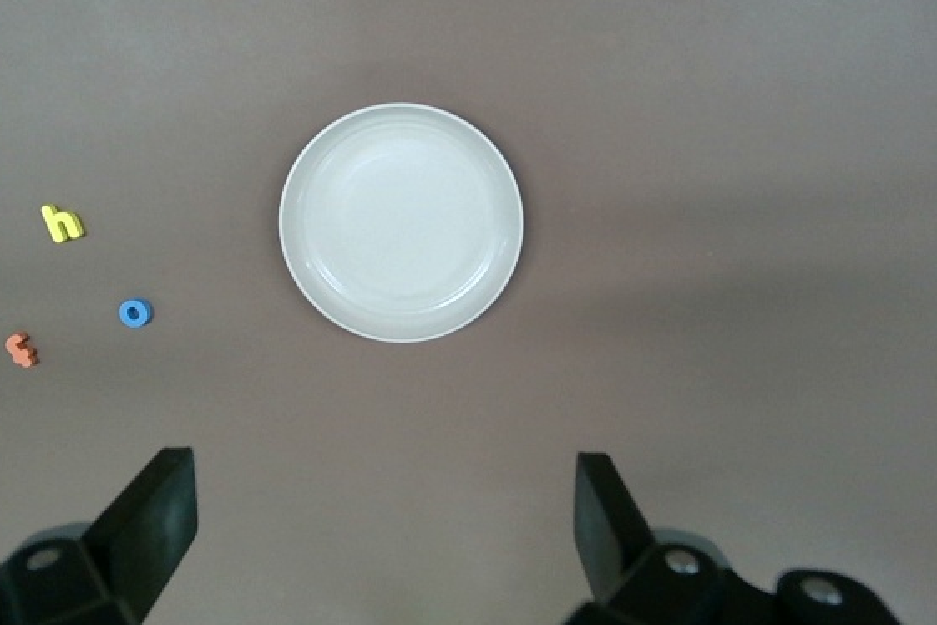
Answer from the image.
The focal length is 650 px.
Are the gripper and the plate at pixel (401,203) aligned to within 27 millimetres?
No.
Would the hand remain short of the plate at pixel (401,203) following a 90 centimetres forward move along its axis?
No.
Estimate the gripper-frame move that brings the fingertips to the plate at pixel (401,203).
12 millimetres to the left / 39 millimetres up / 383 millimetres forward.
